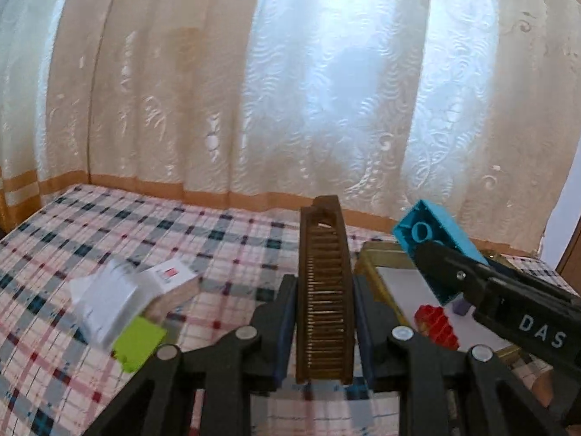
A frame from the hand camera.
the brown comb est. width: 2cm
proximity winner the brown comb vs the white carton: The brown comb
3D distance between the brown comb seen at [325, 292] and the lime green block seen at [140, 343]: 15cm
